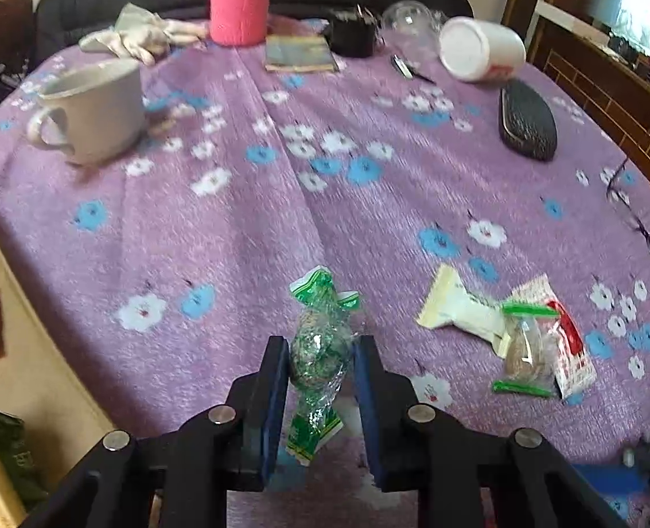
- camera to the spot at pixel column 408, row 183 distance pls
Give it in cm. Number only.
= 23.9
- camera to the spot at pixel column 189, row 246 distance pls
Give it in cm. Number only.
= 19.0
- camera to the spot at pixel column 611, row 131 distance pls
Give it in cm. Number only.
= 73.3
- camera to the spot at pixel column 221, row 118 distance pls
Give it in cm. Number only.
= 27.2
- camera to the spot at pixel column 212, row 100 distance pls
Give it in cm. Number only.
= 29.7
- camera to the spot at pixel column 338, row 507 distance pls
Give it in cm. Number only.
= 11.9
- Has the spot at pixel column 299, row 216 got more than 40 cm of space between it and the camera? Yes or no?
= no
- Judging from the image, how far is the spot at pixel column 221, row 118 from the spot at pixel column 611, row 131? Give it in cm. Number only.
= 107.9
